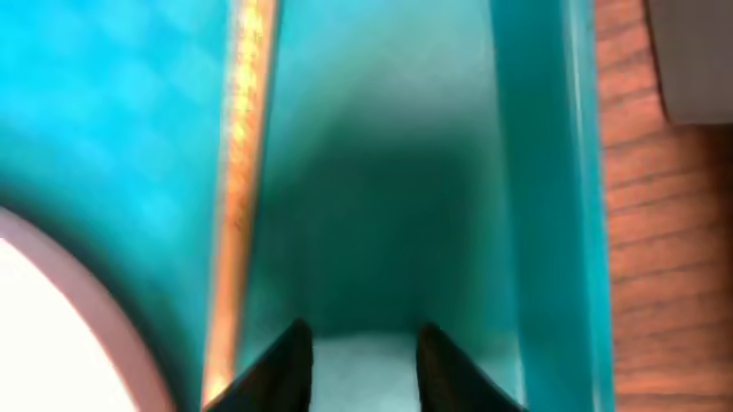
(1) Which sits further from the lens, the teal tray at 379,172 or the spot at 289,365?
A: the spot at 289,365
B: the teal tray at 379,172
Solution: B
(2) Depth of the spot at 151,62 from the viewer?
A: 19.7 cm
B: 9.9 cm
Solution: B
(3) depth of the spot at 370,242
A: 48.0 cm
B: 22.0 cm
C: 4.6 cm
D: 10.1 cm
Solution: D
(4) What depth would a depth sensor at the camera report for the spot at 431,192?
A: 4.6 cm
B: 1.0 cm
C: 9.7 cm
D: 2.1 cm
Solution: C
(5) What's the distance from my viewpoint to the spot at 356,226?
A: 14.4 cm
B: 10.0 cm
C: 20.6 cm
Solution: B
(6) What's the depth to the spot at 518,185?
A: 9.1 cm
B: 4.4 cm
Solution: A
(7) How far from the camera would you say the spot at 546,282 is?
A: 5.3 cm
B: 8.6 cm
C: 14.1 cm
Solution: B
(8) distance the teal tray at 379,172 and the spot at 518,185
A: 1.9 cm
B: 3.5 cm
C: 0.6 cm
D: 1.1 cm
Solution: B
